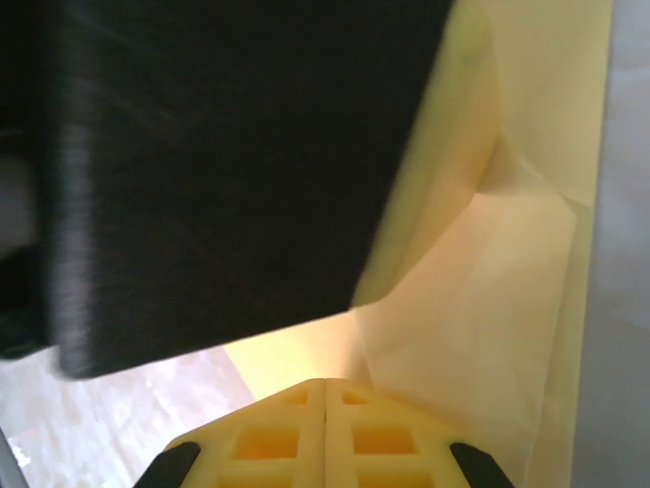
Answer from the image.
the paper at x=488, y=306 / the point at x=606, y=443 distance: 30 millimeters
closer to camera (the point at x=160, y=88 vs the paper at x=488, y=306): the point at x=160, y=88
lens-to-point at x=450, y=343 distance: 83 millimeters
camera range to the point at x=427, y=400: 87 millimeters
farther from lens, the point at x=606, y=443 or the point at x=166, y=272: the point at x=606, y=443
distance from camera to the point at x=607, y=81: 63 millimeters
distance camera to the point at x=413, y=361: 88 millimeters
